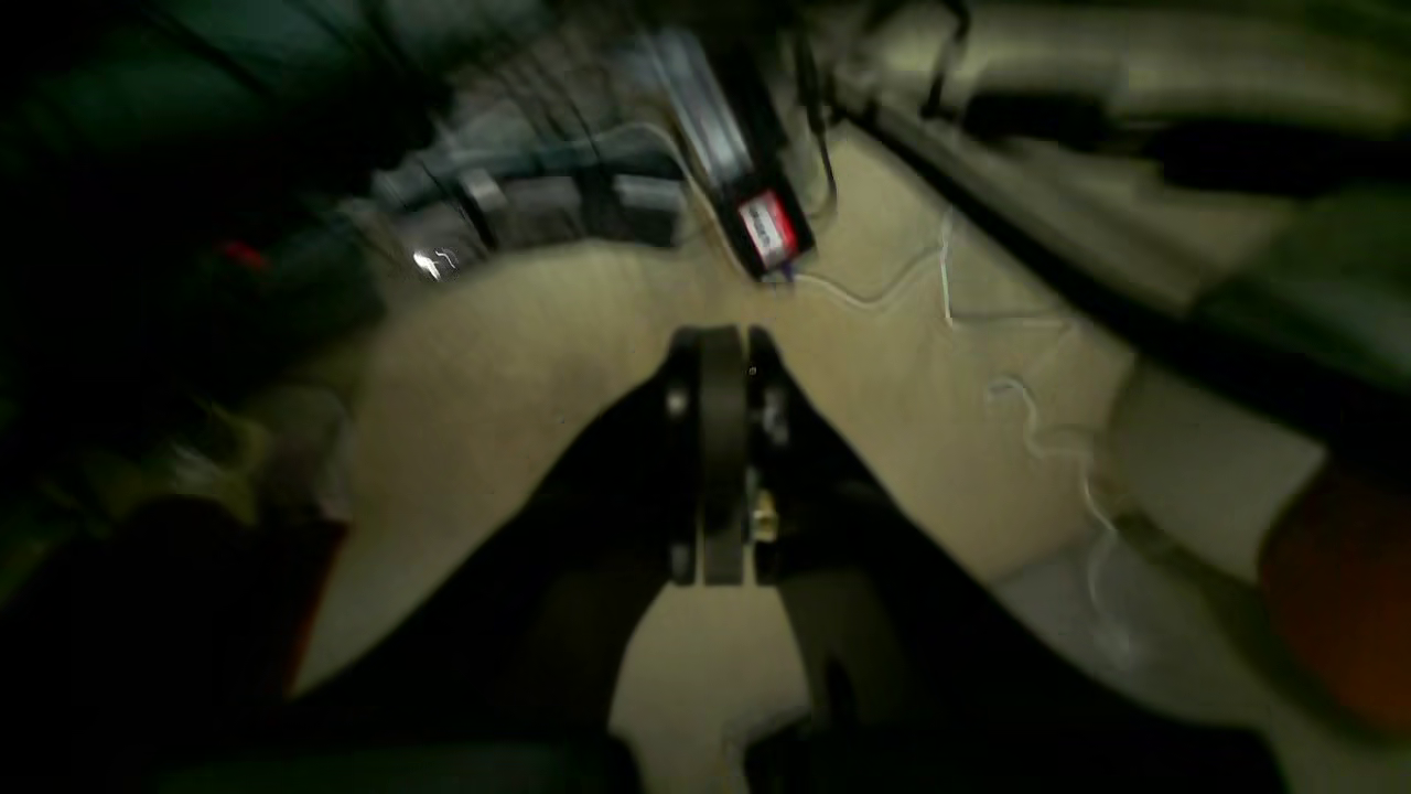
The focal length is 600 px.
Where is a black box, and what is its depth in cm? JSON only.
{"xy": [767, 225], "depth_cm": 79.1}
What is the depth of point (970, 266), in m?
1.03
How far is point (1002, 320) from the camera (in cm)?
110.4
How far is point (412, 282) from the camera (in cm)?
78.3
